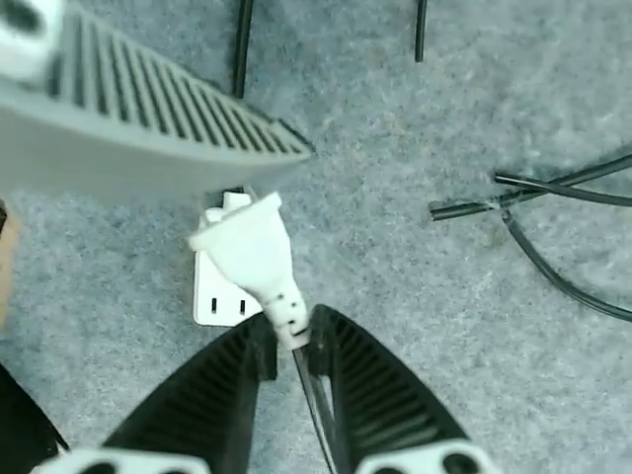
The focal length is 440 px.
Given the grey carpet near (474, 118) and the white two-prong plug near (246, 243), the farther one from the lens is the grey carpet.
The estimated depth of the white outlet socket near (218, 290) from the camera is 196 millimeters.
The depth at the point at (174, 223) is 199 millimeters.
From the lens, the point at (375, 158) is about 198 millimeters away.
Judging by eye, the point at (402, 192) is 202 millimeters from the camera.
